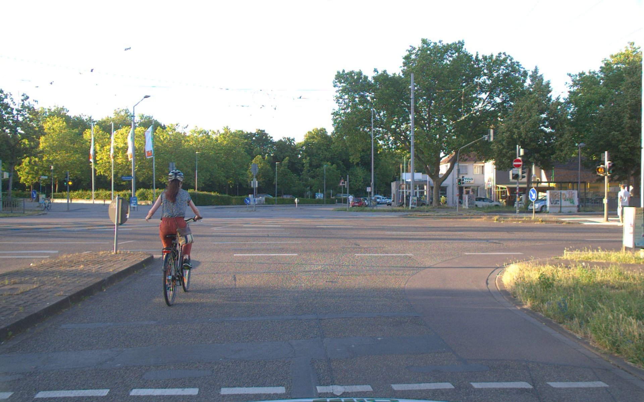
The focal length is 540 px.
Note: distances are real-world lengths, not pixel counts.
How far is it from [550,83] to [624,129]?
25.7 feet

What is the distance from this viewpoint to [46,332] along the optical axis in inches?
232

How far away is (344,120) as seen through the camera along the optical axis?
5478 cm

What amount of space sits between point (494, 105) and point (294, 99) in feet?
129

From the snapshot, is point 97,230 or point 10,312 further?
point 97,230

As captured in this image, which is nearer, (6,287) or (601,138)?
(6,287)

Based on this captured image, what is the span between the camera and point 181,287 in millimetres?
7672

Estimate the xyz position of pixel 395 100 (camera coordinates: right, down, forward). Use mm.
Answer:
(6928, -9339, 54665)

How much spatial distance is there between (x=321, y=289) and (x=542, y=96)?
4472 cm

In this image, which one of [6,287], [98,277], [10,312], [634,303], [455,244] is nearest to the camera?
[10,312]

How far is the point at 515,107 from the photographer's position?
49.8 metres

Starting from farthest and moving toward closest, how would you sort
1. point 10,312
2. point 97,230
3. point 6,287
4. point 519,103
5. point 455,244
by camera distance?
1. point 519,103
2. point 97,230
3. point 455,244
4. point 6,287
5. point 10,312

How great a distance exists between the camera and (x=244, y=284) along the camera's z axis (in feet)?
29.5

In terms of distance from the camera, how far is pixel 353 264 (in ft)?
38.9

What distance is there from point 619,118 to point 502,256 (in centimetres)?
4385

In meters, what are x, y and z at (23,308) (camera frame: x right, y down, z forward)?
(-3.66, 1.28, 6.52)

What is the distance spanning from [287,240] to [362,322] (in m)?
10.4

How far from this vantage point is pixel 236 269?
10.7m

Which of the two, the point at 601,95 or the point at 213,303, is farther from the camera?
the point at 601,95

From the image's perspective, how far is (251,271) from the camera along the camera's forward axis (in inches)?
415

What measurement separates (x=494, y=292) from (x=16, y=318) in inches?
264

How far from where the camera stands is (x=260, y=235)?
722 inches

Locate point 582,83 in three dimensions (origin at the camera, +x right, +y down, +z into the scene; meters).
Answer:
(29.22, -12.49, 61.89)
